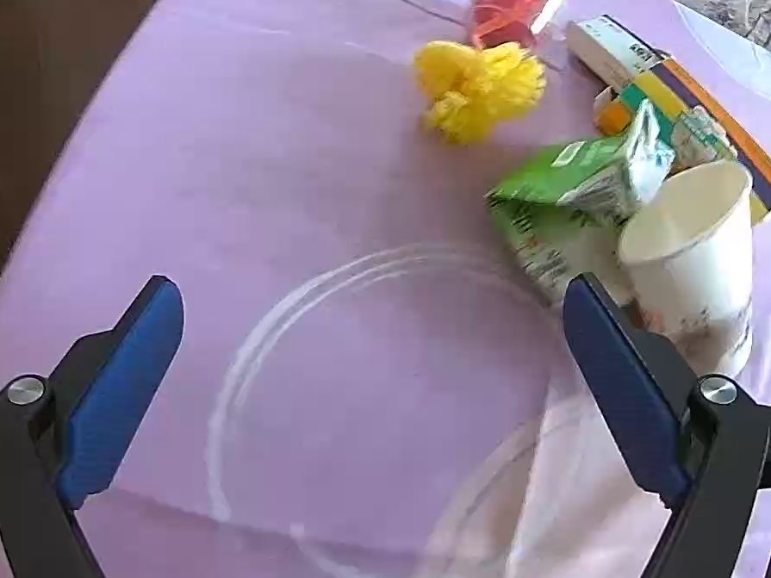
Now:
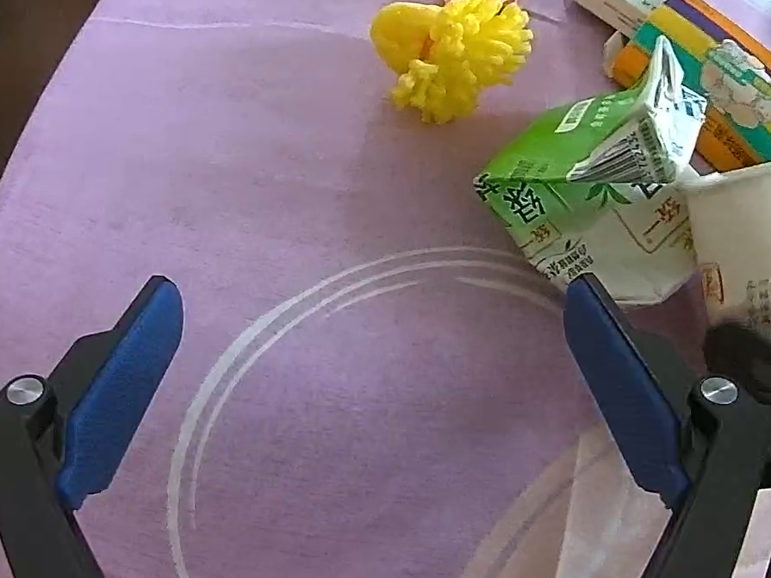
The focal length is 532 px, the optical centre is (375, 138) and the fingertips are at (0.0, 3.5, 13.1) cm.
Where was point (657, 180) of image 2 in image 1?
[626, 213]
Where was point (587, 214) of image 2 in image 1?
[569, 232]
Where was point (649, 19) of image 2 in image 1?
[636, 81]
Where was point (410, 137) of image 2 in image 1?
[434, 152]
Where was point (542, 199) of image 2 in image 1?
[535, 216]
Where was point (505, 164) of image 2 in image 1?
[511, 186]
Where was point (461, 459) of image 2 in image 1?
[451, 417]
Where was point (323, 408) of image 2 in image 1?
[343, 368]
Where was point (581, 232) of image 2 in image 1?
[563, 245]
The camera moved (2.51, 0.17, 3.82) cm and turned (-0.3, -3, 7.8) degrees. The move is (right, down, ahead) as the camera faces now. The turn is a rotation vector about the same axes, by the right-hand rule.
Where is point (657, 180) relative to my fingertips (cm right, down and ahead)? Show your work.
In image 1: (626, 213)
Lens distortion: too large to triangulate
Depth by eye ≈ 13.3 cm
Right of the camera ≈ 7.9 cm
Down from the camera ≈ 1.2 cm
From the fingertips = (right, down, depth) - fingertips = (7.9, 1.2, 13.3) - (0.0, 3.5, 13.1) = (7.9, -2.3, 0.2) cm
Is that point where the fingertips would close? no
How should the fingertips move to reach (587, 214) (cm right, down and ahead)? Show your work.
In image 1: (569, 232)
Lens distortion: too large to triangulate
Depth by eye ≈ 15.6 cm
Right of the camera ≈ 6.7 cm
Down from the camera ≈ 2.4 cm
From the fingertips = (right, down, depth) - fingertips = (6.7, 2.4, 15.6) - (0.0, 3.5, 13.1) = (6.7, -1.1, 2.5) cm
Is that point where the fingertips would close? no
